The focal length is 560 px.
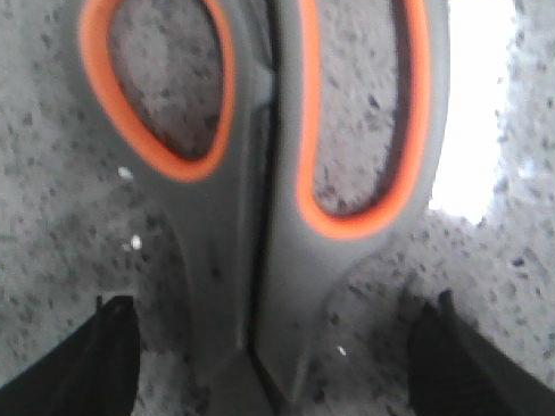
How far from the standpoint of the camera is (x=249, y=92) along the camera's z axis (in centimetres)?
11.2

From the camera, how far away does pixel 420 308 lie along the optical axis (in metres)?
0.13

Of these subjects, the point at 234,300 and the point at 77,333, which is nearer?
the point at 77,333

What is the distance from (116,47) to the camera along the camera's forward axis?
123 mm

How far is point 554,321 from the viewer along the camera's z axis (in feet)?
0.41

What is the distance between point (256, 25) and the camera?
114 millimetres

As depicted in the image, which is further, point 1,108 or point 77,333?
point 1,108

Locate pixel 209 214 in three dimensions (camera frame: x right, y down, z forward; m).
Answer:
(-0.014, 0.001, 0.118)

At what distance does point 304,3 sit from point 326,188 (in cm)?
4.0

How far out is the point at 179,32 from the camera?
122 mm

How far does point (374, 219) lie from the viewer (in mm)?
116

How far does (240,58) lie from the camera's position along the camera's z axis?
0.365ft

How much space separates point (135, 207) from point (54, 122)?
1.05 inches

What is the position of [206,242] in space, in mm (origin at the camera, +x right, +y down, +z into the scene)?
(-15, 7, 119)

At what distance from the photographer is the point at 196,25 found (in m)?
0.12

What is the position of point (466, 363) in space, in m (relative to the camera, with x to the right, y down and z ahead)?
(0.030, 0.024, 0.091)

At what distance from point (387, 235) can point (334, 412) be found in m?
0.05

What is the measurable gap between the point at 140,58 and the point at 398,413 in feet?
0.33

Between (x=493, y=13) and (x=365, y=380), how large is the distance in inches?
3.37

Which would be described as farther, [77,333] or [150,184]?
[150,184]
